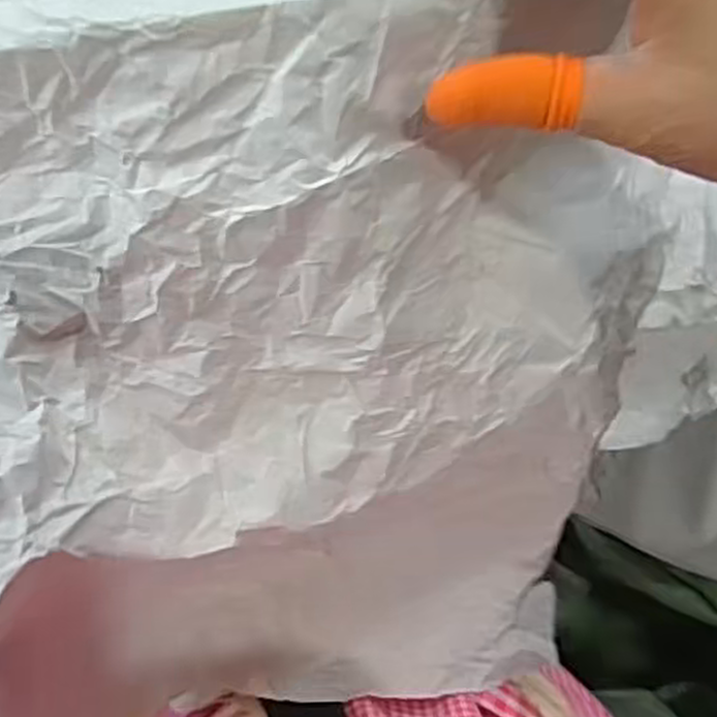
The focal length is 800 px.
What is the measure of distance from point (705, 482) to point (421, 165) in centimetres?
75.2

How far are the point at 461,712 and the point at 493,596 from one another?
0.199 ft

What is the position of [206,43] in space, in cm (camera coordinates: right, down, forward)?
(-4.3, -8.9, 21.5)

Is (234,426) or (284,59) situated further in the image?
(234,426)

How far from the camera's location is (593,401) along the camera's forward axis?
0.394 meters

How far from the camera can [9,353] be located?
0.780 ft

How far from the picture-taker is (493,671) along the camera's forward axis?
0.431m

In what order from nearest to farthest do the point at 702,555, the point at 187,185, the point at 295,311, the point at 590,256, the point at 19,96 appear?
the point at 19,96, the point at 187,185, the point at 295,311, the point at 590,256, the point at 702,555

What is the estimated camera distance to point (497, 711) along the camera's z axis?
1.393 ft

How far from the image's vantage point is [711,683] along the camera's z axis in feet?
3.330

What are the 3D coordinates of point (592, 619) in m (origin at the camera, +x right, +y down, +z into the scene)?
(0.278, 0.316, 1.072)

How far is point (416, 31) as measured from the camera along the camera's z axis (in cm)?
24.0

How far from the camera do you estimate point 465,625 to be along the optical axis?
17.27 inches

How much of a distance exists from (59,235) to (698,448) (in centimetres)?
82.4

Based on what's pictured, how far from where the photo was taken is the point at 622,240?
348 mm

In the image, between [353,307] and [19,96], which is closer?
[19,96]

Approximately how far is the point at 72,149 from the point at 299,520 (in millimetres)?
155

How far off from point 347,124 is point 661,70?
0.085 m

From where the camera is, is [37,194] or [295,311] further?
[295,311]

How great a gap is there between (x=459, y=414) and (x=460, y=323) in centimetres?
3.8

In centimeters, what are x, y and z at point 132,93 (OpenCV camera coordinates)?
(-6.5, -7.7, 21.8)

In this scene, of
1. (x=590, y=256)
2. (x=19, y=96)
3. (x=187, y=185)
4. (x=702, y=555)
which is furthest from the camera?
(x=702, y=555)

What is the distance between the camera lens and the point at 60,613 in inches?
11.64
